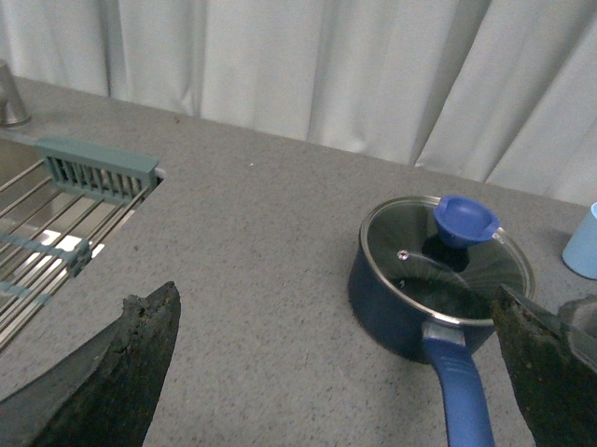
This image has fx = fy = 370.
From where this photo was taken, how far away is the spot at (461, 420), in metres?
That's 0.233 m.

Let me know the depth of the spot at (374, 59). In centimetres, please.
It's roughly 55.9 cm from the lens.

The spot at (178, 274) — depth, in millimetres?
About 410 mm from the camera.

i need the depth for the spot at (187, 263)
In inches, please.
Somewhere near 16.7 in.

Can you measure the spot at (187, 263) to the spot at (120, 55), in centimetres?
46.8 cm

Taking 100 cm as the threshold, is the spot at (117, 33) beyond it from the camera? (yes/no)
No.

